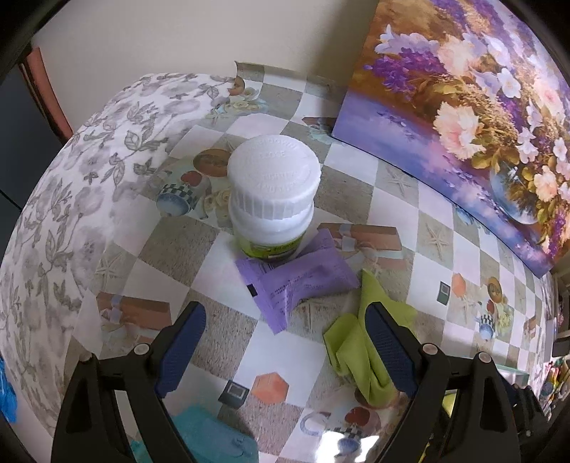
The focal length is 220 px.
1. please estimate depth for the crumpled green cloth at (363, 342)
157 mm
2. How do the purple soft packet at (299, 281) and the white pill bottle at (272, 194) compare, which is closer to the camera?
the white pill bottle
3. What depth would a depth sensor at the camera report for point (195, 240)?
196 mm
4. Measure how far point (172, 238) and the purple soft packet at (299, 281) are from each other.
130 mm
